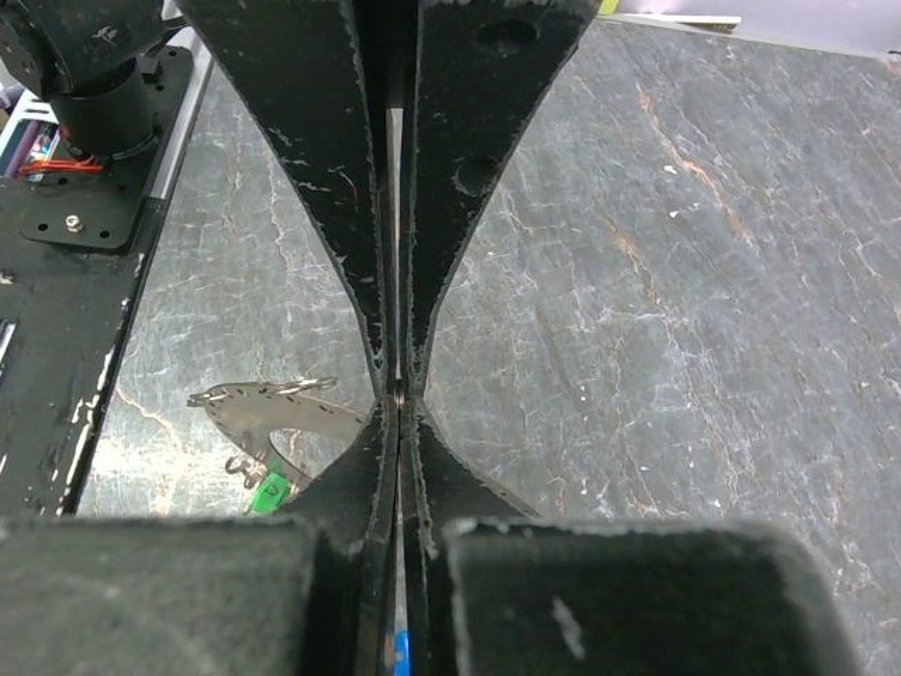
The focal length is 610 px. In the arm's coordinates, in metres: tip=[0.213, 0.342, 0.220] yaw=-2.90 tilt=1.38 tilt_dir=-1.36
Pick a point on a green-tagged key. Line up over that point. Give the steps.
Green-tagged key: pixel (271, 489)
Spot straight below the gripper: (353, 549)
Error right in the image ~ -0.048 m
Error up in the image ~ 0.032 m
Image right, in the arm's axes = (cos(yaw), sin(yaw)) = (cos(-2.90), sin(-2.90)) = (-0.971, -0.239)
Image up, in the arm's axes = (-sin(yaw), cos(yaw)) = (0.239, -0.971)
Move = error right * image right + error up * image up = -0.048 * (-0.971, -0.239) + 0.032 * (0.239, -0.971) = (0.054, -0.020) m
New position = tip + move = (0.213, 0.342) + (0.054, -0.020) = (0.267, 0.322) m
Length of the move = sqrt(0.054**2 + (-0.020)**2) = 0.058 m
Already lined up (within 0.02 m)? 0.058 >= 0.02, so no
